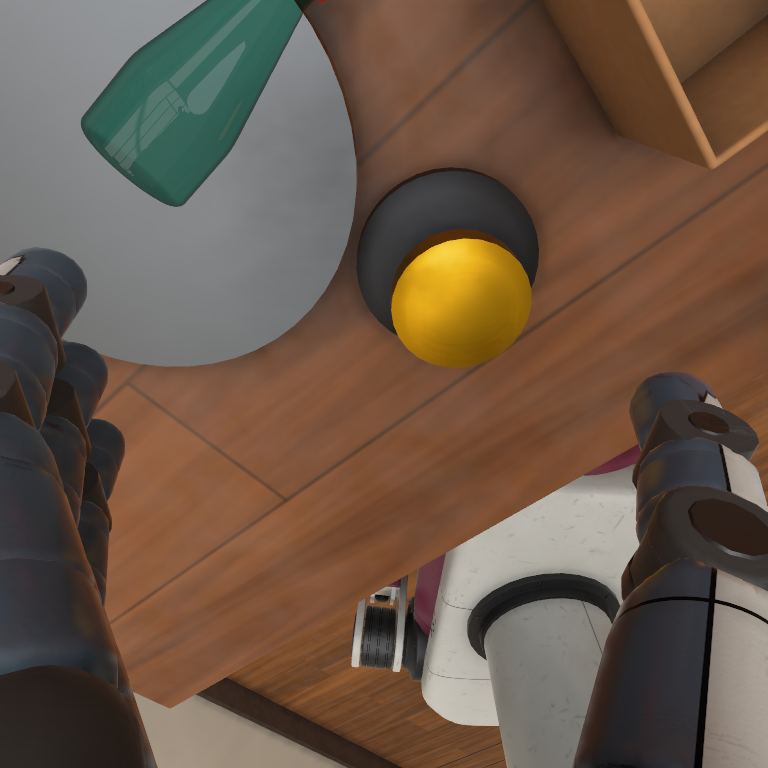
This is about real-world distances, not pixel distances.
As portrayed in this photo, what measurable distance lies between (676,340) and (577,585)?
447 millimetres

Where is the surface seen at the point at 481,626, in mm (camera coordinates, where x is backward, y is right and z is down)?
(-672, 123, 307)

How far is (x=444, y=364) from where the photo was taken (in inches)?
8.84

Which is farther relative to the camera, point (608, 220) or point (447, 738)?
point (447, 738)

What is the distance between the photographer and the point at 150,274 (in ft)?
0.772

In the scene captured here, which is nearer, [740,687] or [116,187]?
[740,687]

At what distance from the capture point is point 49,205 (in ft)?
0.717

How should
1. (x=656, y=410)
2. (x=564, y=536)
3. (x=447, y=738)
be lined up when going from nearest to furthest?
(x=656, y=410) < (x=564, y=536) < (x=447, y=738)

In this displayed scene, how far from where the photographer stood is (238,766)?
163.6 centimetres

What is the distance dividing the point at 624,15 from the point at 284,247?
14.4 centimetres

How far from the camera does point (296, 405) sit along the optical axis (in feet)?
0.990

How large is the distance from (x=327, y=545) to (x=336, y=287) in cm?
18.9

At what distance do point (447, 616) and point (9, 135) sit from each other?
668 millimetres

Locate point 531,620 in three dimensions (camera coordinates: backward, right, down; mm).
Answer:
(-614, 171, 273)

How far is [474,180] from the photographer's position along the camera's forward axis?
0.749 feet

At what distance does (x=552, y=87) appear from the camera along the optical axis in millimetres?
219

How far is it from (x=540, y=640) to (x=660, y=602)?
1.939ft

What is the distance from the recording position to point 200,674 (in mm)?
448

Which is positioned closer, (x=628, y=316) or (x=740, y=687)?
(x=740, y=687)

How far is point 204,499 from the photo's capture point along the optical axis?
33.9cm

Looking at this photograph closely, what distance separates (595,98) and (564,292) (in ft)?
0.284

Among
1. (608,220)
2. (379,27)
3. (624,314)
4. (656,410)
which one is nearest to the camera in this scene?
(656,410)

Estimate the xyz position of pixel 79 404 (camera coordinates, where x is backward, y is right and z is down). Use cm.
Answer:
(-11.5, -6.6, 0.4)
